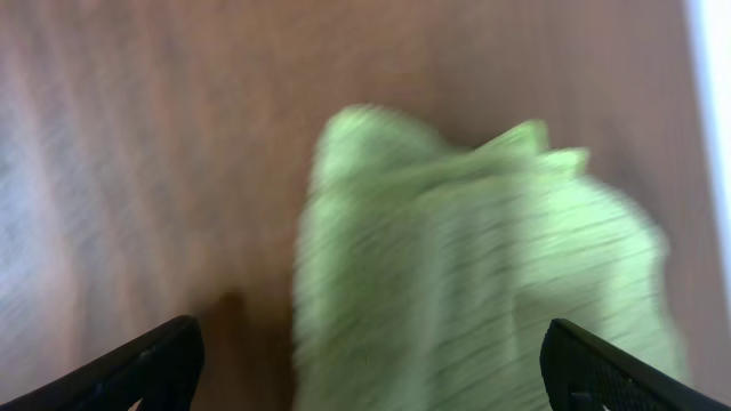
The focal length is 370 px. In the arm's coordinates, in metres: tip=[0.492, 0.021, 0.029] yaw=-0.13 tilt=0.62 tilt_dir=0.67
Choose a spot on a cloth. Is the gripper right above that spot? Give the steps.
Cloth: at (468, 244)
Spot straight below the gripper: (320, 303)
Offset right in the picture ≈ 0.060 m
Offset up in the picture ≈ 0.018 m
Picture right, in the arm's axes = (cos(yaw), sin(yaw)) = (cos(-0.13), sin(-0.13)) = (0.992, -0.130)
Picture up, in the arm's axes = (-sin(yaw), cos(yaw)) = (0.130, 0.992)
Move = offset right × picture right + offset up × picture up = 0.060 × (0.992, -0.130) + 0.018 × (0.130, 0.992) = (0.062, 0.010) m
Goal = tip + move = (0.492, 0.021) + (0.062, 0.010) = (0.554, 0.031) m
Distance to move = √(0.062² + 0.010²) = 0.063 m
Lined up (within 0.02 m)? 0.063 ≥ 0.02, so no
